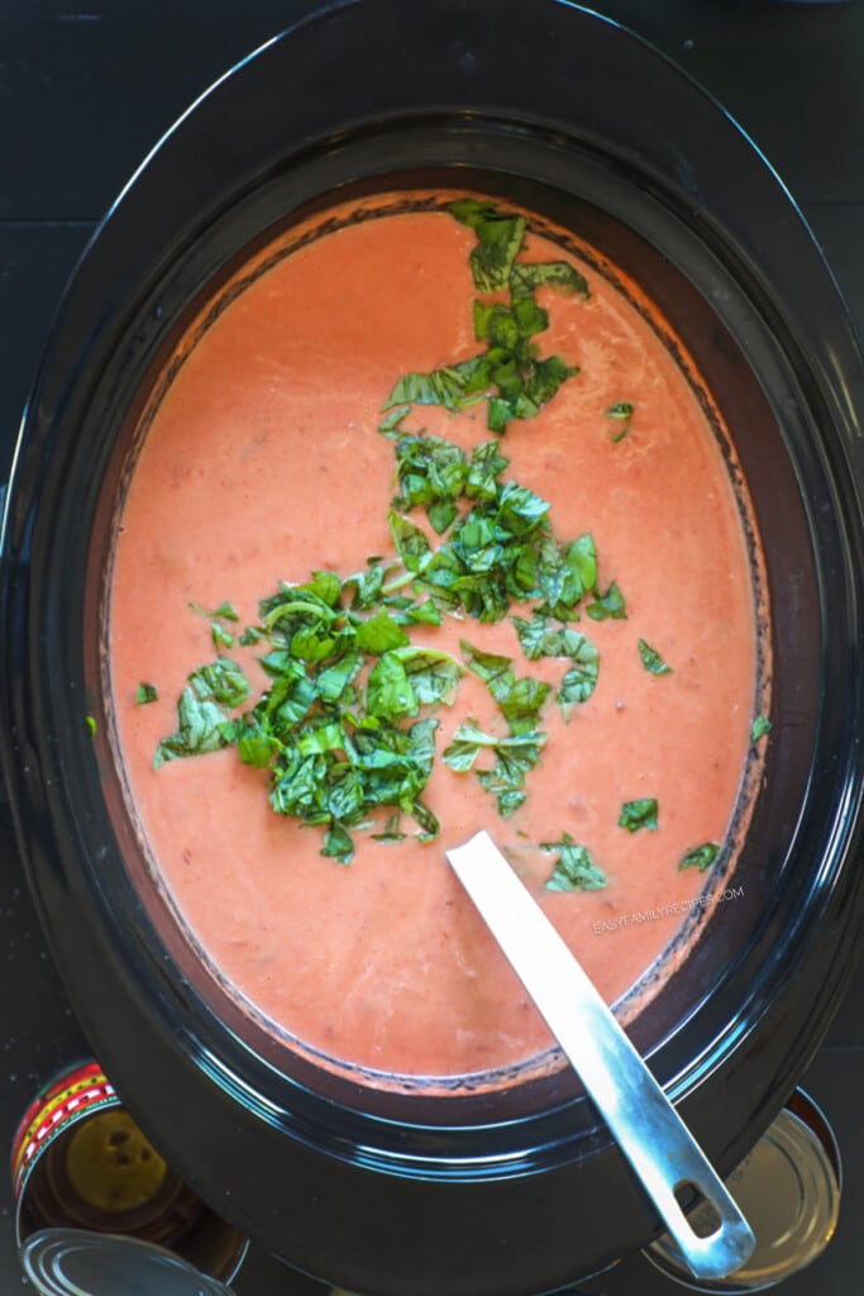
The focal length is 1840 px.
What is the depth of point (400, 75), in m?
0.559
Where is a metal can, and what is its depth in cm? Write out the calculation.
Location: (108, 1176)
Edge pixels: (24, 1116), (237, 1270)
Size in pixels = √((237 - 24)² + (1270 - 1116)²) = 263 px
Physical size ≈ 9.1 cm
Depth = focal length · physical size / size in pixels = 1840 · 9.1 / 263 = 63.7 cm
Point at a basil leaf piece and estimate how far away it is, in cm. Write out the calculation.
Location: (194, 729)
Edge pixels: (157, 768), (214, 703)
Size in pixels = √((214 - 157)² + (768 - 703)²) = 86 px
Physical size ≈ 2.9 cm
Depth = focal length · physical size / size in pixels = 1840 · 2.9 / 86 = 62.0 cm
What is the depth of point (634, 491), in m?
0.629
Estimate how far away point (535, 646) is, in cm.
62.4
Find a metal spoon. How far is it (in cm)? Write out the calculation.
Location: (606, 1062)
Edge pixels: (467, 844), (735, 1267)
Size in pixels = √((735 - 467)² + (1267 - 844)²) = 501 px
Physical size ≈ 14.8 cm
Depth = focal length · physical size / size in pixels = 1840 · 14.8 / 501 = 54.4 cm
